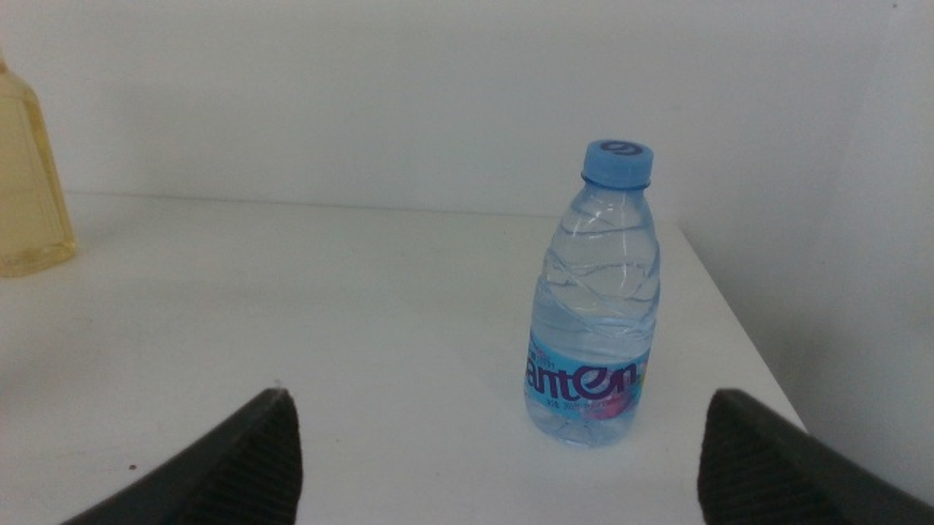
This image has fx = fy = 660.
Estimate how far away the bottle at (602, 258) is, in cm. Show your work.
True size ≈ 16.8 cm
Edge pixels: (574, 444), (620, 141)
Apparent size = √((620 − 574)² + (444 − 141)²) = 306 px
Depth = focal length × true size / apparent size = 660 × 16.8 / 306 = 36.2 cm
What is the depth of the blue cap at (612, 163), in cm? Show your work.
True size ≈ 2.9 cm
Edge pixels: (586, 160), (649, 169)
Apparent size = √((649 − 586)² + (169 − 160)²) = 64 px
Depth = focal length × true size / apparent size = 660 × 2.9 / 64 = 29.9 cm
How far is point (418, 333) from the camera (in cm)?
46.6
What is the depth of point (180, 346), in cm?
43.2
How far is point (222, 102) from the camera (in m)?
0.616
